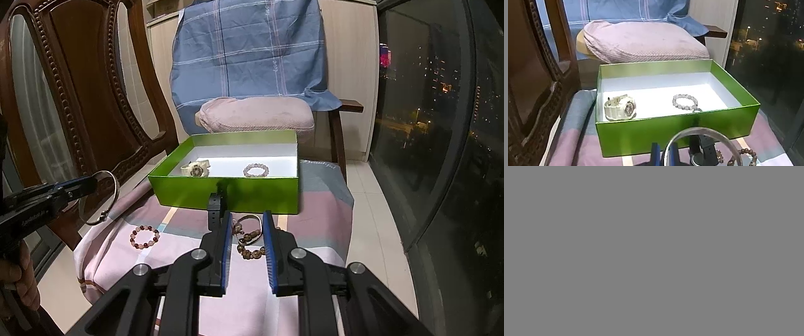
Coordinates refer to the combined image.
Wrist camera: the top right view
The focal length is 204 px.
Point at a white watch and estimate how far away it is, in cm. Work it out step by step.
Position in the image: (620, 108)
Endpoints: (604, 109), (636, 105)
Span in pixels = √((636 − 604)² + (109 − 105)²) = 32 px
Actual span ≈ 6.1 cm
Depth = focal length × actual span / span in pixels = 204 × 6.1 / 32 = 38.9 cm
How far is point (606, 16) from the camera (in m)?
1.00
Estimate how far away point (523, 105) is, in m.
0.20
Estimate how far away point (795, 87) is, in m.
0.83
